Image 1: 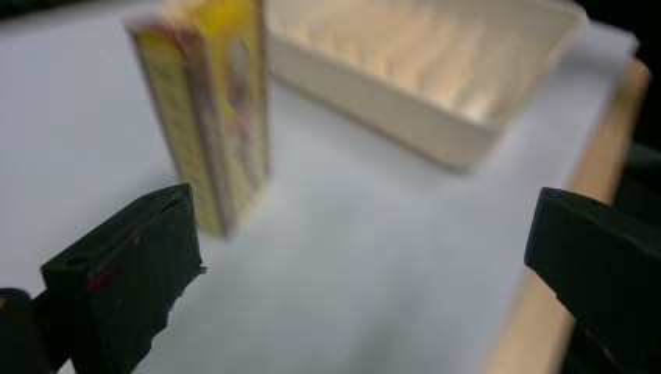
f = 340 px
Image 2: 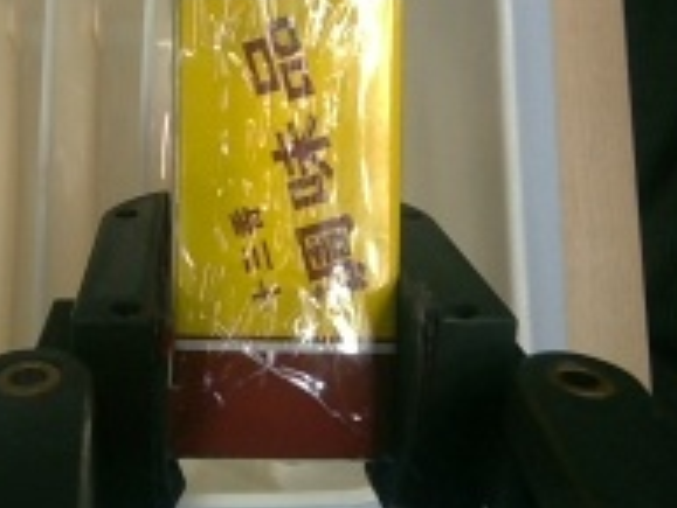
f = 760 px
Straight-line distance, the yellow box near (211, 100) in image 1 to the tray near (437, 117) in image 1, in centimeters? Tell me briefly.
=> roughly 14.8 cm
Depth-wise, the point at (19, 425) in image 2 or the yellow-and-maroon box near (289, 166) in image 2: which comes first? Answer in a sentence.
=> The point at (19, 425) in image 2 is nearer.
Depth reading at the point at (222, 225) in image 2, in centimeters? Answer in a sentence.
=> The depth is 8.7 cm.
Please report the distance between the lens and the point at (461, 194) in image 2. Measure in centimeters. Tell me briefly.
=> About 17.1 cm.
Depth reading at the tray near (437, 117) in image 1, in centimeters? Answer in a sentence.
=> That's 22.7 cm.
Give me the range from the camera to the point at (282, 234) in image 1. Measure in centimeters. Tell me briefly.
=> Looks like 21.0 cm.
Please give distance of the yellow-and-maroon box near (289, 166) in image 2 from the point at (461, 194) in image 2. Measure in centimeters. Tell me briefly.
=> About 8.9 cm.
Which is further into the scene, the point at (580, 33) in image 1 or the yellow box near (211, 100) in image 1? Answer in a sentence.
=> The farther one is the point at (580, 33) in image 1.
